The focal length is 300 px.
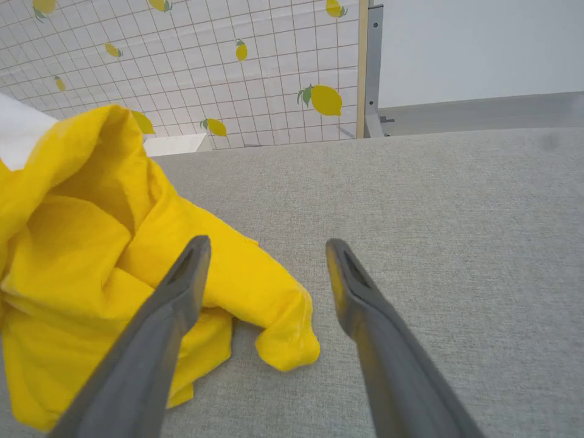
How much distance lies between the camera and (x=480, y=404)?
0.535 feet

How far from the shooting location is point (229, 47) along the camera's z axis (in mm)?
749

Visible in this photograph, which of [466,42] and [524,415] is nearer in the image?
[524,415]

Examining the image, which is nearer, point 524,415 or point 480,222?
point 524,415

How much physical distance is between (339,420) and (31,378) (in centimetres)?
17.6

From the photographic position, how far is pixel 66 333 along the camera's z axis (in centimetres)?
14.8

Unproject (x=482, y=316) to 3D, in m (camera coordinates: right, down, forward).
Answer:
(0.118, 0.061, 0.198)

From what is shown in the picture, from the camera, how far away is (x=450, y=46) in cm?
88.4

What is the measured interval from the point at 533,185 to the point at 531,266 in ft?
0.332

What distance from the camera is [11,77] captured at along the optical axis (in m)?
0.829

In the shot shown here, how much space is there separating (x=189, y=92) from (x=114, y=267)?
818mm

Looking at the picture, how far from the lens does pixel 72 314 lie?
0.438ft

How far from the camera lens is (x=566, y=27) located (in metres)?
0.827

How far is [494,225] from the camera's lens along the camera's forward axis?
252 millimetres

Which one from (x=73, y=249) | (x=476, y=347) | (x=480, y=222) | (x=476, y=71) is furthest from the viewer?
(x=476, y=71)

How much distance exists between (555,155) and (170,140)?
3.007ft

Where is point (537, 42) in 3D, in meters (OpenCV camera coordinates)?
(0.673, -0.484, 0.860)

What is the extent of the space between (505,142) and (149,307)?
0.402 m

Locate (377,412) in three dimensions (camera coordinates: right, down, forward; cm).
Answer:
(1.9, 4.4, 6.9)

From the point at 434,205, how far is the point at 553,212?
0.089 m

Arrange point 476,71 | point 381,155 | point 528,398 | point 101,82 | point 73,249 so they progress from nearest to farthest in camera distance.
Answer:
point 73,249
point 528,398
point 381,155
point 101,82
point 476,71

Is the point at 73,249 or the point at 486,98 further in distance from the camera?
the point at 486,98

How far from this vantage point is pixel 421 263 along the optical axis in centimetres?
23.0
